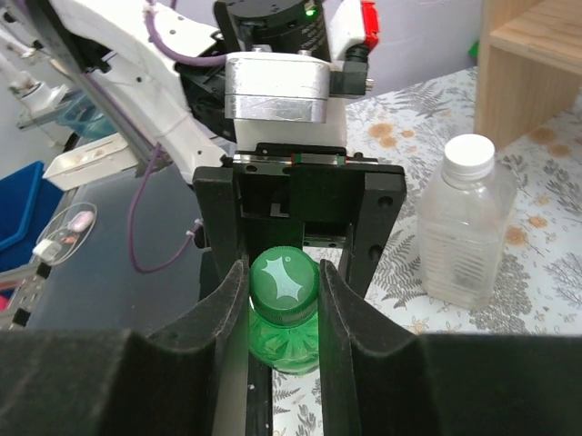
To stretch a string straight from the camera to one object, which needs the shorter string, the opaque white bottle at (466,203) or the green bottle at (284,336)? the green bottle
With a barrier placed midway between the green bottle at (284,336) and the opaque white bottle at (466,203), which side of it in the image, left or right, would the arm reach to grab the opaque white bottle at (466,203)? right
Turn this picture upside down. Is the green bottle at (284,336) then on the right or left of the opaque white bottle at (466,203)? right
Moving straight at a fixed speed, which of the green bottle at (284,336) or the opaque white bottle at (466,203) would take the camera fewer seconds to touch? the green bottle
